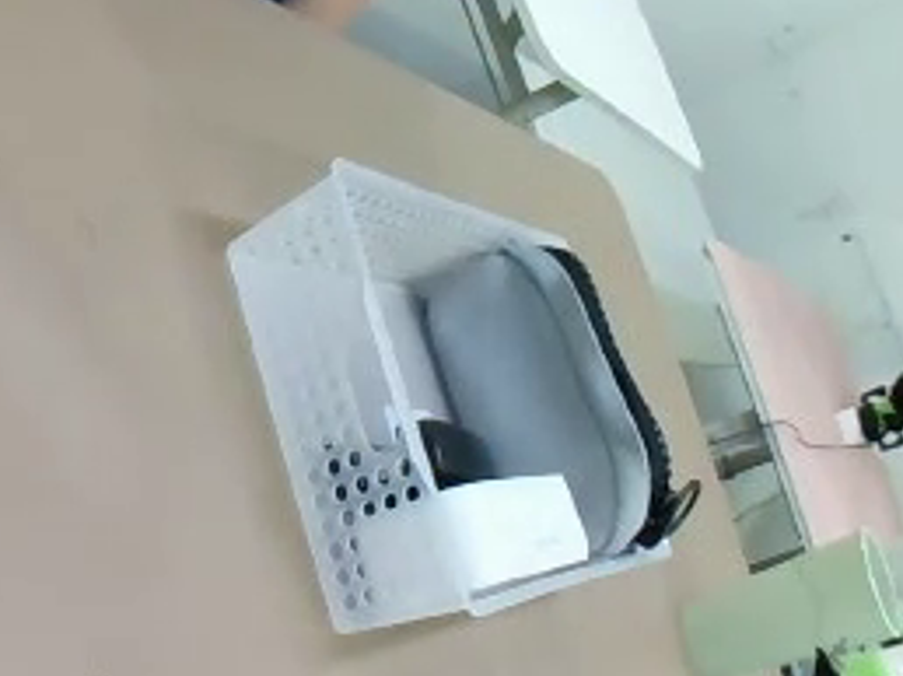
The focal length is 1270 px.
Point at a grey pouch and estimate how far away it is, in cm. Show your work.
Position in the image: (523, 348)
Edges: (475, 259), (625, 549)
Apparent size = sqrt((625 - 475)^2 + (549 - 259)^2) = 326 px
Actual size ≈ 18.5 cm
Depth = focal length * actual size / apparent size = 1270 * 18.5 / 326 = 72.1 cm
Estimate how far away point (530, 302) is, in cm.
72.6
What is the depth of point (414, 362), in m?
0.73
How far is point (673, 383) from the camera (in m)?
1.15
